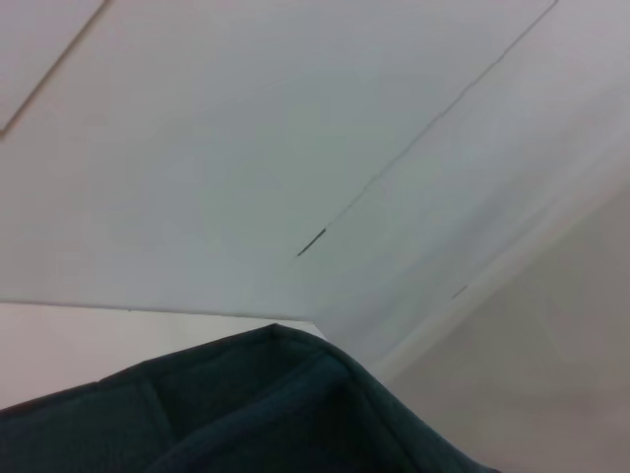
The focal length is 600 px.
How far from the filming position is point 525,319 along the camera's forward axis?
1.576 m

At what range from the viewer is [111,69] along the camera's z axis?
1.117 feet

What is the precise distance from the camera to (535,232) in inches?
51.96

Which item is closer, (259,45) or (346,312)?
(259,45)

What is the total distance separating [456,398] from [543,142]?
94.6cm

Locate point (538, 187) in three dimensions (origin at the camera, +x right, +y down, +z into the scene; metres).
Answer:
(0.400, -0.090, 1.051)

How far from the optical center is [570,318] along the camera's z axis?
1530 millimetres

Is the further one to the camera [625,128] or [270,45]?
[625,128]

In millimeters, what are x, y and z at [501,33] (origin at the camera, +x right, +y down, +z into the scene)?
(180, -192, 565)

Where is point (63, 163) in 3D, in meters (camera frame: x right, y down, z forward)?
(-0.152, -0.047, 0.374)

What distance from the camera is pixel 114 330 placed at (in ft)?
1.704

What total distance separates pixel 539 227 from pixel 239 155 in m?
1.007

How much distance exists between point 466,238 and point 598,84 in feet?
1.071

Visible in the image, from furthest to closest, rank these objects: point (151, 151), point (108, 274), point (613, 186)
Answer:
point (613, 186), point (108, 274), point (151, 151)

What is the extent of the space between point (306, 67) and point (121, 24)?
0.152 m

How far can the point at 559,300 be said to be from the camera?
5.070ft

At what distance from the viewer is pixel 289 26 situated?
39.5 cm

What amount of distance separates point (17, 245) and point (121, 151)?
97 millimetres

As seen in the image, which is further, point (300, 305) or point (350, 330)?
point (350, 330)

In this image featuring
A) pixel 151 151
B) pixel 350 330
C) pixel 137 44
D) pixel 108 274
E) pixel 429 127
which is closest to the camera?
pixel 137 44

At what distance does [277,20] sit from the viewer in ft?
1.262

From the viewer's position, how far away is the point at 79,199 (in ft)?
1.337

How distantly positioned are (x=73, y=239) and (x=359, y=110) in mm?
257
